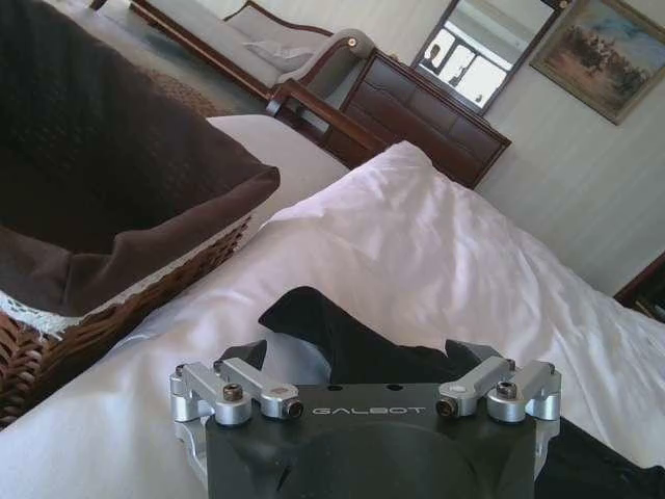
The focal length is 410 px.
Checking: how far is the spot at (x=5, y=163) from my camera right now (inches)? 19.4
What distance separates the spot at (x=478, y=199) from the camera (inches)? 56.4
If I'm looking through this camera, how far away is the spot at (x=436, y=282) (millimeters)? 599
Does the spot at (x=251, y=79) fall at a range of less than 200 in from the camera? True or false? true
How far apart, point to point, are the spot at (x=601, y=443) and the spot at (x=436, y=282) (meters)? 0.268
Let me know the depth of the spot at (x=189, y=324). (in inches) 9.8
